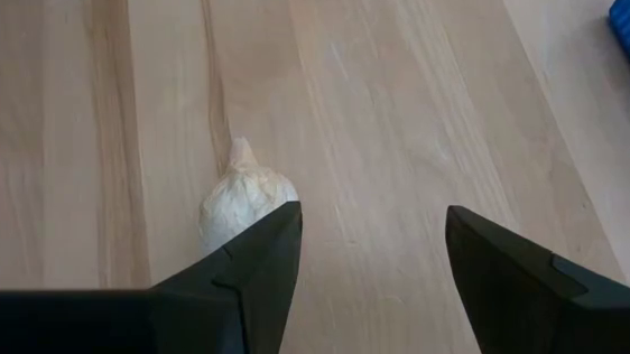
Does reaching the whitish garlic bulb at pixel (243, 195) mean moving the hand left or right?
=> Left
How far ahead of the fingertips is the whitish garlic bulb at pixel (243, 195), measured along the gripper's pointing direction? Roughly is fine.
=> 3cm
